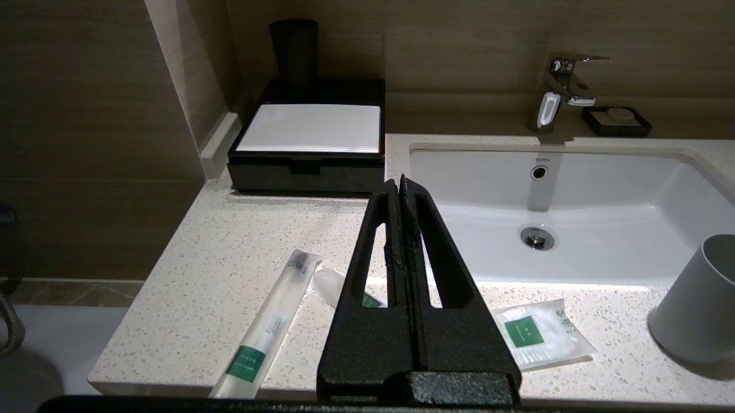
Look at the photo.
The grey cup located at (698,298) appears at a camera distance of 31.3 cm.
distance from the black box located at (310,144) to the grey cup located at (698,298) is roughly 44.3 cm
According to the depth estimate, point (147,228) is 64.3 cm from the camera.
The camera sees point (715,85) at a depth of 67.7 cm.
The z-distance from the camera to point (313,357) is 35.6 cm.
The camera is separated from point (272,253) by 45.5 cm.
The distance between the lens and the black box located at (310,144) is 51.6 cm.
